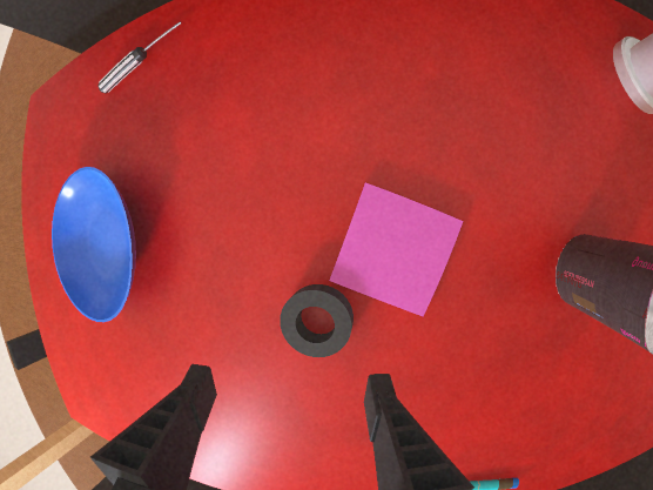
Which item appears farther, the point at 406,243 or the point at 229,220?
the point at 229,220

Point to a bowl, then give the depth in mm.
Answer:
(94, 245), 281 mm

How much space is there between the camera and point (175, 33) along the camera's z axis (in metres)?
0.237

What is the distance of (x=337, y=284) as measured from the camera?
0.239m

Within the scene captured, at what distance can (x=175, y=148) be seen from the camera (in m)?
0.250

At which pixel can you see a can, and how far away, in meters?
(625, 284), 0.113 meters

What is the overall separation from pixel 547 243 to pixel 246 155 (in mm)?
275

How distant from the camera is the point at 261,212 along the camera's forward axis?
0.795ft

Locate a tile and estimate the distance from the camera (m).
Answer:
(396, 249), 0.218 m

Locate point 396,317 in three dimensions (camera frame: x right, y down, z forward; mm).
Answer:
(58, 60, 233)

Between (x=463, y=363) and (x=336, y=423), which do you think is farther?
(x=336, y=423)

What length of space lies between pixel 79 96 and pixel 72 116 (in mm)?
31

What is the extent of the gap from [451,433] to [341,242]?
0.740ft

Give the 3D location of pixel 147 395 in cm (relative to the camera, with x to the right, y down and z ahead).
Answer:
(-23.7, 19.9, 30.0)

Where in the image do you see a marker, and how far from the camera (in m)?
(495,484), 0.223 m

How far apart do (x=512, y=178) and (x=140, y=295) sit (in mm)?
387

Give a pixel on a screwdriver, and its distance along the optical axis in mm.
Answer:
(127, 66), 236 mm

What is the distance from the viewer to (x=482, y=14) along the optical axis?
0.610 feet

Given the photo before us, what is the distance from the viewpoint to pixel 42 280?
325mm

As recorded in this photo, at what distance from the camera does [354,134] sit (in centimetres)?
22.2

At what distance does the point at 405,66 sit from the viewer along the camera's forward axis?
20.7 cm

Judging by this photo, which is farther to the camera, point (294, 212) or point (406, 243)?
point (294, 212)
